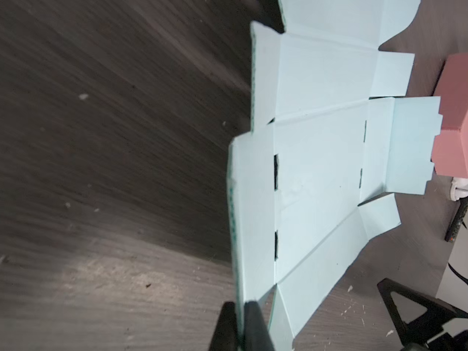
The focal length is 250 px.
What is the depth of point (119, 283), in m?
0.12
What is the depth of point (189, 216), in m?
0.14
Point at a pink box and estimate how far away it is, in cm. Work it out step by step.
Location: (464, 80)
Opposite edges: (459, 177), (464, 53)
Span in pixels = √((464 − 459)² + (177 − 53)²) = 124 px
Physical span ≈ 16.9 cm
Distance from the camera = focal length × physical span / span in pixels = 250 × 16.9 / 124 = 34.1 cm
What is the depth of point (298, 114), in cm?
15.0
